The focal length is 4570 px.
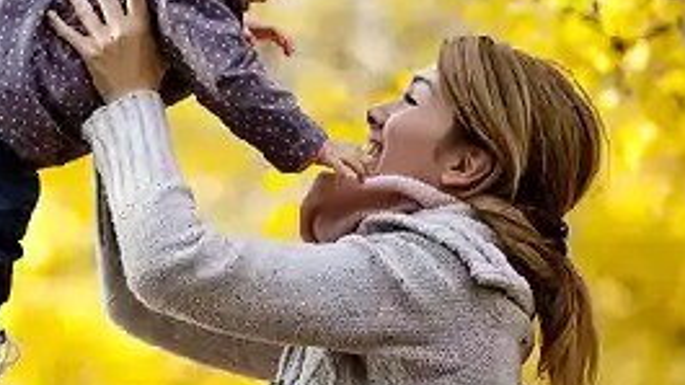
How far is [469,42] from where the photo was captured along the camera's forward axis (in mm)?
5208

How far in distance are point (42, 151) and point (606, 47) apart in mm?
4309

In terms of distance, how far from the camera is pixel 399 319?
15.9ft

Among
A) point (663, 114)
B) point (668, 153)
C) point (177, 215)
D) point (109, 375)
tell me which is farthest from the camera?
point (109, 375)

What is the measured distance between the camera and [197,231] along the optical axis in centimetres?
474

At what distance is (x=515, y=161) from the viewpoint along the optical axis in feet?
16.8

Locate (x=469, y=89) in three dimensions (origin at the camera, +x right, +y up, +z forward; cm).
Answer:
(14, 12, 514)

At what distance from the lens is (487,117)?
5123 millimetres

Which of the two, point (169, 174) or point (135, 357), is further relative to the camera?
point (135, 357)

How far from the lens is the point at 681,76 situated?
9489mm

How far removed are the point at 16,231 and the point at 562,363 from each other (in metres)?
0.66

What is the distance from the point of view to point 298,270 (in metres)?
4.77

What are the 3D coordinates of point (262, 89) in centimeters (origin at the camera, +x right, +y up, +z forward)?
(-9, 12, 510)

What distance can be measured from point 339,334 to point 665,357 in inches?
452

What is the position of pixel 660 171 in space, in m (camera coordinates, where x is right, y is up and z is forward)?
(0.86, 0.06, 12.38)

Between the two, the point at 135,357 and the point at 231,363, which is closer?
the point at 231,363

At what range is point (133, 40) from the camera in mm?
5043

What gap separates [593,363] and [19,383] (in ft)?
27.7

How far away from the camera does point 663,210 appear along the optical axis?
41.3 feet

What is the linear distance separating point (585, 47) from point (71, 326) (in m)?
4.09

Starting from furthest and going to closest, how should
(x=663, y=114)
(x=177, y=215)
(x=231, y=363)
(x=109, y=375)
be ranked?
(x=109, y=375) > (x=663, y=114) > (x=231, y=363) > (x=177, y=215)

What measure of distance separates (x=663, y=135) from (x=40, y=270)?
382cm

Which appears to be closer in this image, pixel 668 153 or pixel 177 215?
pixel 177 215
